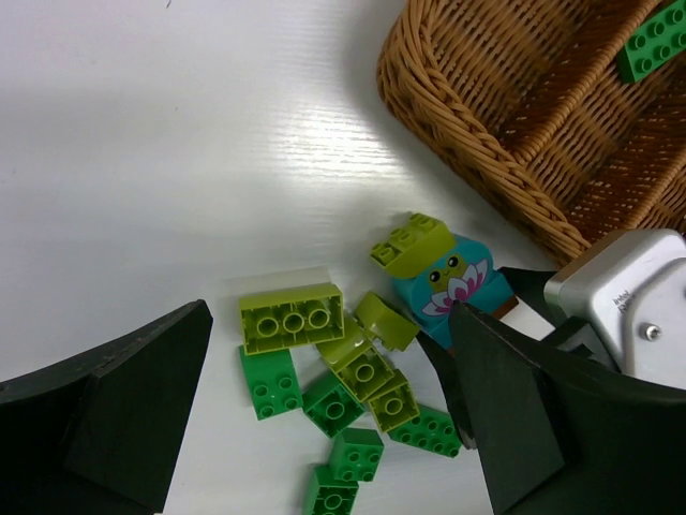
* **closer to gripper tips (the wicker tray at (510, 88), the green lego at (294, 317)):** The green lego.
